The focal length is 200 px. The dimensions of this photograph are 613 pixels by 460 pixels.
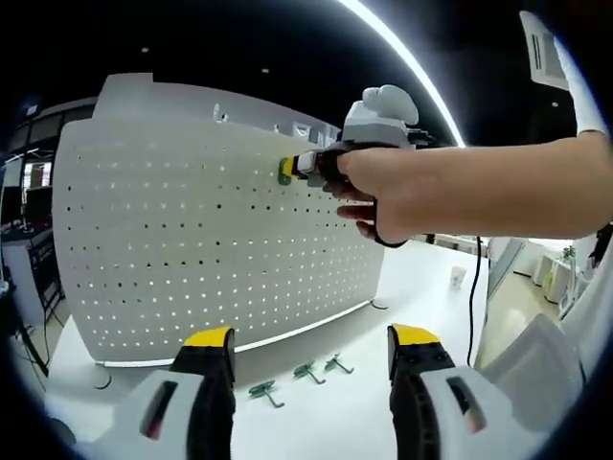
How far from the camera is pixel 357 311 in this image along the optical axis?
1.670 ft

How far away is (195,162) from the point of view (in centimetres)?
22.0

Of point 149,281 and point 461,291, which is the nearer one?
point 149,281

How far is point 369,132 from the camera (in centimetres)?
17.0

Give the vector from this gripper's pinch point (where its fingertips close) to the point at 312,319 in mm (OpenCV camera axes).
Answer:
(9, 136, 295)

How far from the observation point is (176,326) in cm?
23.6

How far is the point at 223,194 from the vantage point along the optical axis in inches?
10.02

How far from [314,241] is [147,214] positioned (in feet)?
0.92

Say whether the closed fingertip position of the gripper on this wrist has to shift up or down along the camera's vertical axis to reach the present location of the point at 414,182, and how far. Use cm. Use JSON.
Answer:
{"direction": "up", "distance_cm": 8.6}

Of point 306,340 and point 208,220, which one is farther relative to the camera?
point 306,340

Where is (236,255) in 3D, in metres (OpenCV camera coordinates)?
(-0.108, 0.030, 0.284)

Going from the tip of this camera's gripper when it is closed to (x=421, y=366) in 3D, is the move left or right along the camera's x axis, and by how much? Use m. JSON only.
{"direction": "right", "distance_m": 0.050}

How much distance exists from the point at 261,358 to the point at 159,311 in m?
0.19

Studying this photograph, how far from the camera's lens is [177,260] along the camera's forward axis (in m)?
0.23

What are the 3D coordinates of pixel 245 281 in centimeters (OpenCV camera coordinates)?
(-10.0, 7.3, 30.1)

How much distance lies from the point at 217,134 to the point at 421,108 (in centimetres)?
356.5

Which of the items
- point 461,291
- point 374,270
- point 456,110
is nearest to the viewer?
point 374,270

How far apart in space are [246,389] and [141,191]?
12.22 inches

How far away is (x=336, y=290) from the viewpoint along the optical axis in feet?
1.48

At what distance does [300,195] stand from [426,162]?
0.788 ft

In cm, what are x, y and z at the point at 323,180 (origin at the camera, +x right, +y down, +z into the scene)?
(1.6, -6.2, 22.6)

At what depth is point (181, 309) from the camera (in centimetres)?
23.9

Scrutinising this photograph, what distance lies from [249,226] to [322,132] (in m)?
2.93

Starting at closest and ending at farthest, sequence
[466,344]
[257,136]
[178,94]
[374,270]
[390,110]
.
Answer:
1. [390,110]
2. [257,136]
3. [466,344]
4. [374,270]
5. [178,94]

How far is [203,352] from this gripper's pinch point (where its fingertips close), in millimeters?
69

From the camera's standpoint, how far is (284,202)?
0.32 metres
